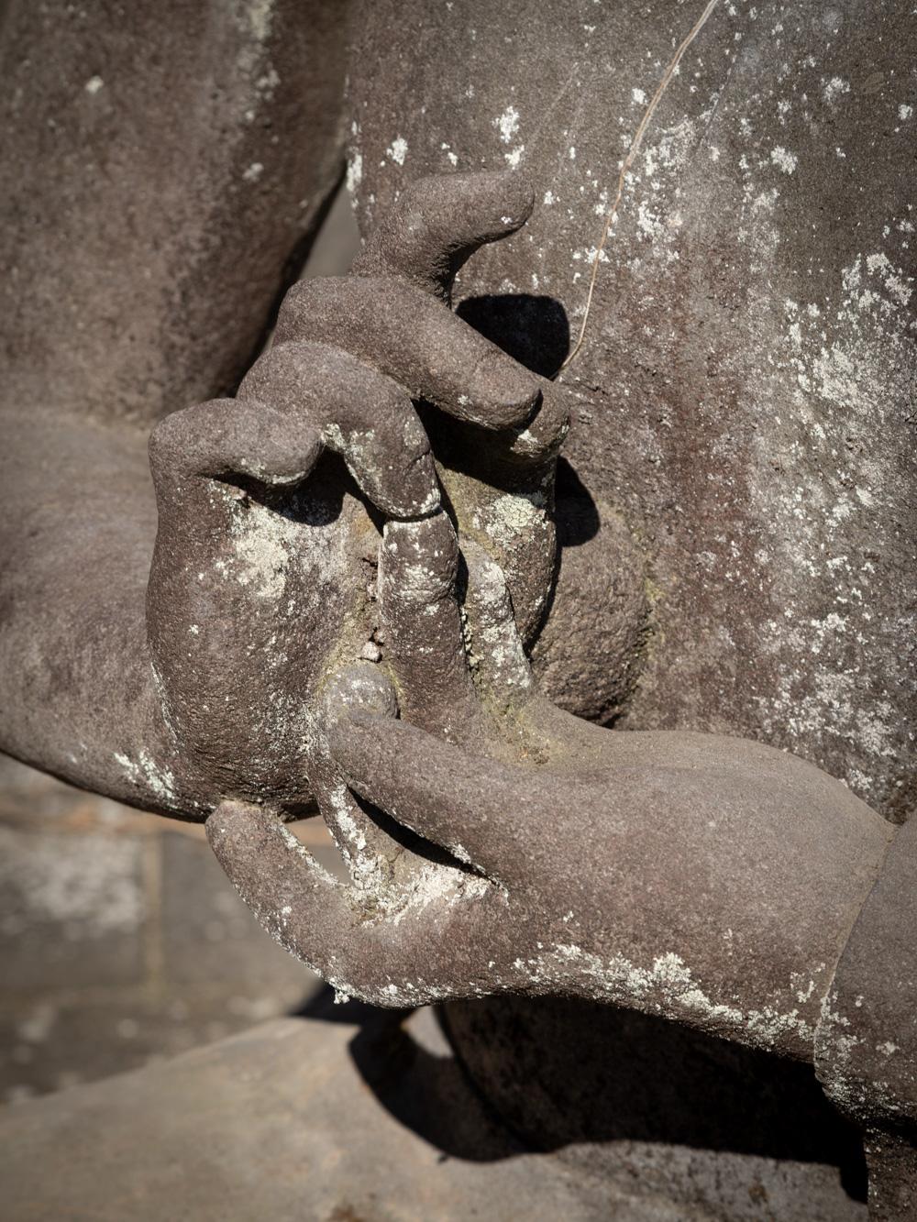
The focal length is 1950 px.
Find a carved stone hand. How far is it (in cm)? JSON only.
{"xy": [323, 522], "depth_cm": 81.2}
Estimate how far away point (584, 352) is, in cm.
88.1
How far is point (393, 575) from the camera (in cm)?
80.1
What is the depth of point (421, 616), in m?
0.807
